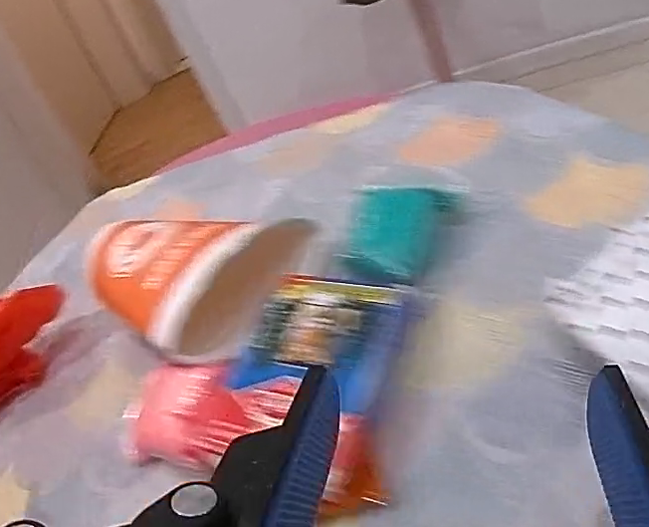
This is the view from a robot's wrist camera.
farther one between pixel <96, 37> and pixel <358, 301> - pixel <96, 37>
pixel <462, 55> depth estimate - 1.74 m
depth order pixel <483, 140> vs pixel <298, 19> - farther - pixel <298, 19>
